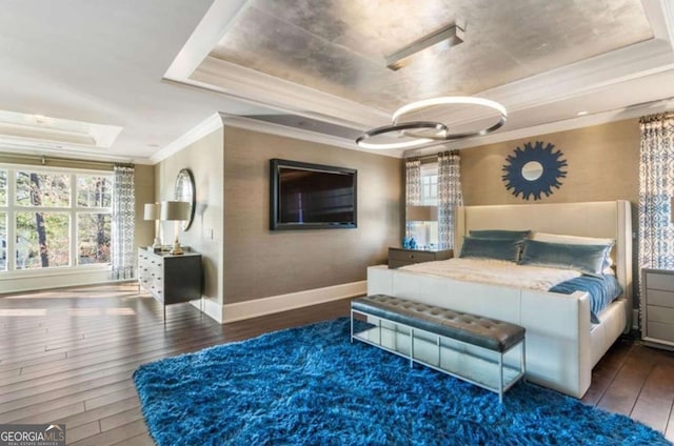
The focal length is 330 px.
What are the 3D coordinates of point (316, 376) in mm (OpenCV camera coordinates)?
(-167, 1248, 2666)

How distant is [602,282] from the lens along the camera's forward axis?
10.9 feet

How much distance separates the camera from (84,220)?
264 inches

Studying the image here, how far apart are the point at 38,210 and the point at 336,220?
571cm

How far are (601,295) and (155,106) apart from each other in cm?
521

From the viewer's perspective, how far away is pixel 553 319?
250cm

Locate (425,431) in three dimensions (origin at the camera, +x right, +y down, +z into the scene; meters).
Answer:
(0.54, 1.27, 1.99)

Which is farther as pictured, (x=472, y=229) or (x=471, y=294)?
(x=472, y=229)

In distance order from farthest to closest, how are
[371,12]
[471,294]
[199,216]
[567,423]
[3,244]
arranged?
1. [3,244]
2. [199,216]
3. [471,294]
4. [371,12]
5. [567,423]

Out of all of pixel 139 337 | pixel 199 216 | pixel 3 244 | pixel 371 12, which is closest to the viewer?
pixel 371 12

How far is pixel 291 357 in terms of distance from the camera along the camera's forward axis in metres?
3.03

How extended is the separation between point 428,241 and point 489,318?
135 inches

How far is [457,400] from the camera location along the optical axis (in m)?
2.32

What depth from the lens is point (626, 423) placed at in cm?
206

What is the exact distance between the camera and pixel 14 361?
3020mm

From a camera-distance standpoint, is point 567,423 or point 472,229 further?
point 472,229

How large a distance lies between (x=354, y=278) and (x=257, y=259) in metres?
1.89

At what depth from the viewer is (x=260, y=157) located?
179 inches

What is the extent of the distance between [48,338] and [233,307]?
1.94m

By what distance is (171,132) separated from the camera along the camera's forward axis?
5.06 metres

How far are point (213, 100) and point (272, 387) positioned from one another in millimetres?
3033

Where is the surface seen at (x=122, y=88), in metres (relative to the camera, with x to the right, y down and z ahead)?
(-2.23, -1.39, 3.40)

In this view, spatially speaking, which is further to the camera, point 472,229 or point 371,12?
point 472,229
